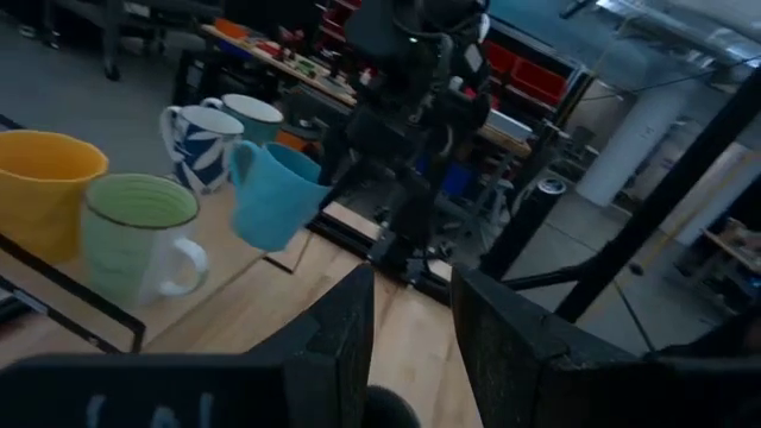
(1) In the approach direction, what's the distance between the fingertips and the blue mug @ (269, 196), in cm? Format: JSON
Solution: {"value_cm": 28.4}
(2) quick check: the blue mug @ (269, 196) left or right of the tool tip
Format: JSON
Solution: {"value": "left"}
